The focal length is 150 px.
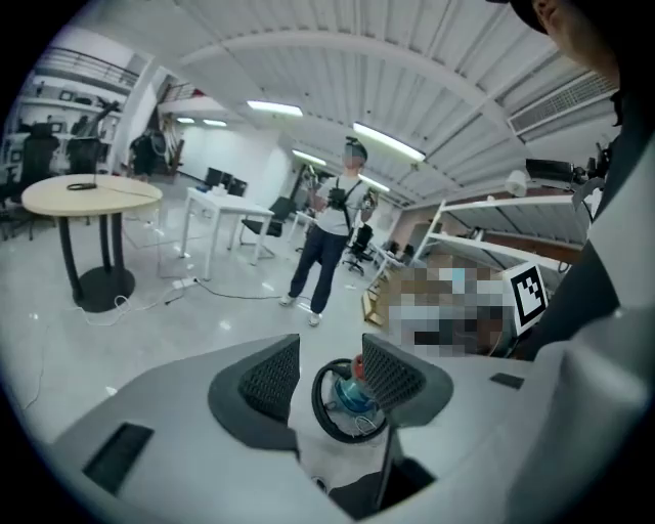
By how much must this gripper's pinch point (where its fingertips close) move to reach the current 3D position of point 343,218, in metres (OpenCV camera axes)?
(0.122, -0.413, 1.169)

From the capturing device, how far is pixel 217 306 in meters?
1.077

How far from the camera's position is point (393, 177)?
3.886 metres

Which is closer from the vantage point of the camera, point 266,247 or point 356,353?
point 356,353

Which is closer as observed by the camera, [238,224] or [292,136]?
[238,224]

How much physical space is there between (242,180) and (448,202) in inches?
224.20

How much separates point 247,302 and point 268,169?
4.533 m

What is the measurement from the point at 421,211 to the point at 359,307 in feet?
11.877

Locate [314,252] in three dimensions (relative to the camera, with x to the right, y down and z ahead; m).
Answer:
(-0.122, -0.078, 1.406)

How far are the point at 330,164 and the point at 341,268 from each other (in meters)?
3.564

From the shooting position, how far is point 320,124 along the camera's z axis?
8.490 feet

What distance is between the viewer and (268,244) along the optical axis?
9.240ft

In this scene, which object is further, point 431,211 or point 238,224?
point 431,211

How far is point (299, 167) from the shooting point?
560.3 cm

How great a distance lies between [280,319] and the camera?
4.287ft

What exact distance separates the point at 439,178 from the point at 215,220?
385.9cm

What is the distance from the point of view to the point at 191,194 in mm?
1103

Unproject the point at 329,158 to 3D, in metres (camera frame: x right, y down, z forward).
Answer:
(0.033, -3.325, 4.449)

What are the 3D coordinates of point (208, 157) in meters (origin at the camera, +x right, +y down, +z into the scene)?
(-4.263, -3.702, 4.047)

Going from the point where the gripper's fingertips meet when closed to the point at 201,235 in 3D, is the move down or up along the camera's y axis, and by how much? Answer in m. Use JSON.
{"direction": "up", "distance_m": 0.419}

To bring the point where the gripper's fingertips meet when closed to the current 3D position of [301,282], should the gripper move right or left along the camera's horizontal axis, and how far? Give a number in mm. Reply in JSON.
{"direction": "left", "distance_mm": 273}

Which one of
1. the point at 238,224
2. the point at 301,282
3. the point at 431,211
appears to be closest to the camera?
the point at 301,282

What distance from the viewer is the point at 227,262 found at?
1673mm

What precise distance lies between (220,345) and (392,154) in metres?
3.969

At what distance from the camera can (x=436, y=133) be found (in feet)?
5.041

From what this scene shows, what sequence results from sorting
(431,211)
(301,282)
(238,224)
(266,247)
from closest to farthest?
1. (301,282)
2. (266,247)
3. (238,224)
4. (431,211)

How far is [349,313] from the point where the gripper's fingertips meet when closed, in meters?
1.919
